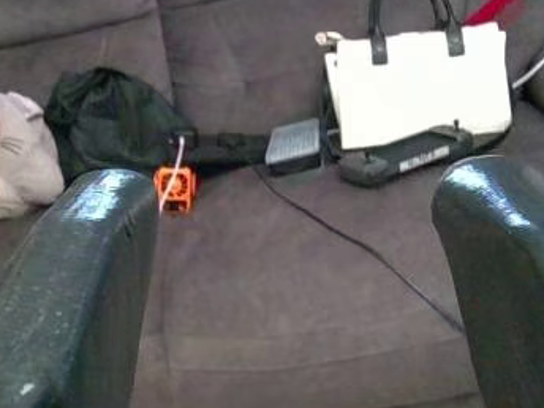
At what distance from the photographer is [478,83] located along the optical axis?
102.1 cm

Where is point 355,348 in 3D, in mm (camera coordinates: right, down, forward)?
(105, 183, 830)

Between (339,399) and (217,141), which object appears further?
(217,141)

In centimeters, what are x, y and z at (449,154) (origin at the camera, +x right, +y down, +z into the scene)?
(26.2, -7.4, 94.6)

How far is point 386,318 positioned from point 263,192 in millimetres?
293

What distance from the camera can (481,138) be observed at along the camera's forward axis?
38.71 inches

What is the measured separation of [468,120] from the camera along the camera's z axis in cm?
100.7

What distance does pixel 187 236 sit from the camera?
98.4cm

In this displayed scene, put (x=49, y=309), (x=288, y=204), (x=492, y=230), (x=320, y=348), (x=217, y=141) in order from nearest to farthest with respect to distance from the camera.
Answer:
(x=49, y=309) < (x=492, y=230) < (x=320, y=348) < (x=288, y=204) < (x=217, y=141)

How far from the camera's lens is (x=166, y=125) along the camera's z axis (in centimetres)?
116.4

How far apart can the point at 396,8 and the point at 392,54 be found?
5.37 inches

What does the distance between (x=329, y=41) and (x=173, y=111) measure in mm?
325

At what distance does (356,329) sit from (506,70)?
0.510 meters

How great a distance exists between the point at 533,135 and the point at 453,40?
19.8cm

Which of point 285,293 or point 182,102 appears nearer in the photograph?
point 285,293

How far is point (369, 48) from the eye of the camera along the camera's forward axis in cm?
104.1

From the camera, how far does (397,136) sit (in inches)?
40.01

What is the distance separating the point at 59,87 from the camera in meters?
1.144

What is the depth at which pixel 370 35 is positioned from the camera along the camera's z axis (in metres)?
1.094

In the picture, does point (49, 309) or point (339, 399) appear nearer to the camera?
point (49, 309)

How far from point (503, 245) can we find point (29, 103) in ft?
3.670

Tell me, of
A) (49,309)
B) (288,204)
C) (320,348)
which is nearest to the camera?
(49,309)

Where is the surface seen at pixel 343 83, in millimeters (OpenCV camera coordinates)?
(117, -198, 1040)
